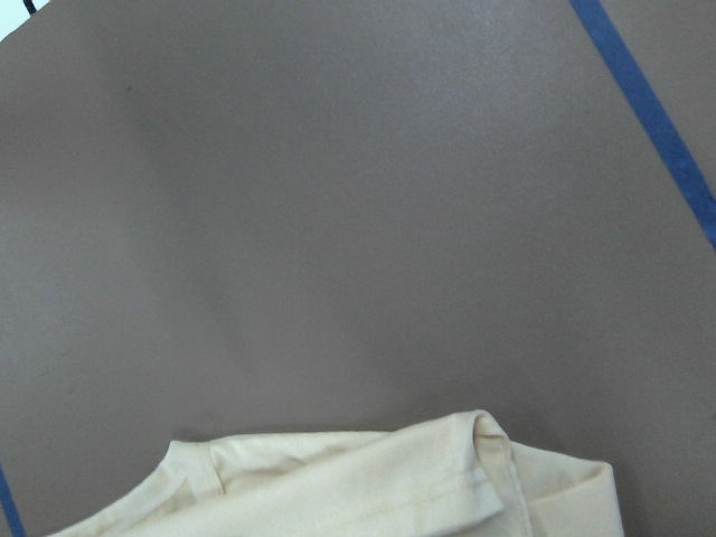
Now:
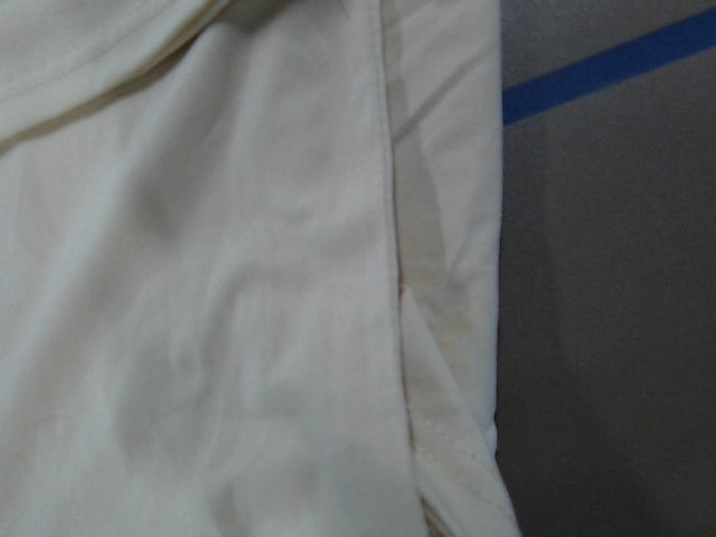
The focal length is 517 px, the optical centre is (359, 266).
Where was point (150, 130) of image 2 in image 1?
out of view
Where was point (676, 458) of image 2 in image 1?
out of view
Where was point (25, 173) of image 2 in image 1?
out of view
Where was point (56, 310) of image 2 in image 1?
out of view
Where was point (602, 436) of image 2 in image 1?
out of view
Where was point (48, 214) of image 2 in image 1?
out of view
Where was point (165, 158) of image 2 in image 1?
out of view
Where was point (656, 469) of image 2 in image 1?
out of view
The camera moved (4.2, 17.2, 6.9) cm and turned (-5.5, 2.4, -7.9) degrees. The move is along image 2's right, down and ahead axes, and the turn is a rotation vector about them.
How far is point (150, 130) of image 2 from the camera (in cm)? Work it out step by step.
Same point in image 1: out of view, so can't triangulate
Estimated depth ≈ 18.0 cm
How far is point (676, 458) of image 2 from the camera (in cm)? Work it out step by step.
Same point in image 1: out of view, so can't triangulate
Estimated depth ≈ 14.6 cm
